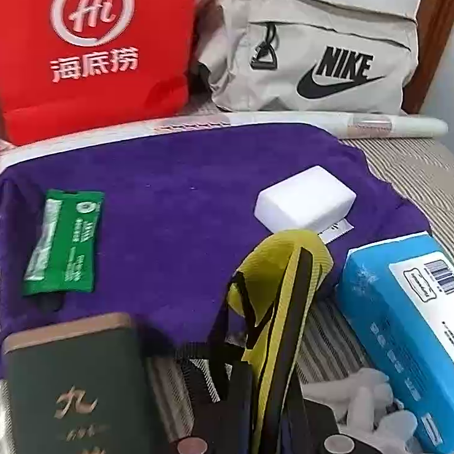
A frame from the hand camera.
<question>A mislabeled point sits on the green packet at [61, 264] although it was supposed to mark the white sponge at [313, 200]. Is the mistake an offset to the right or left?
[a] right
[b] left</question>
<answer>[b]</answer>
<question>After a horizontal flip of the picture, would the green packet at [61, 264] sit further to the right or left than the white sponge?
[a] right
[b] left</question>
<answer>[a]</answer>
